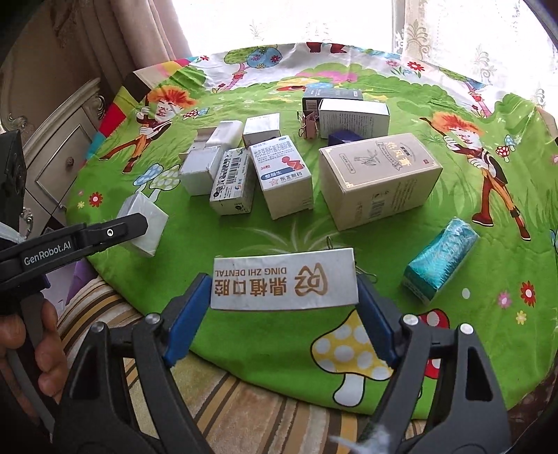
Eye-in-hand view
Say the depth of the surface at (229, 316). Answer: Around 148 mm.
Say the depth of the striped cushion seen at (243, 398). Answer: Around 103 mm.
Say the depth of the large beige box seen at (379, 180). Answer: Around 138 mm.
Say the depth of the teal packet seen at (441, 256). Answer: Around 120 mm.
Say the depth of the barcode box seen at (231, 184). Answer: Around 193 mm.
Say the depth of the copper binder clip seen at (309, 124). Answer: Around 240 mm.
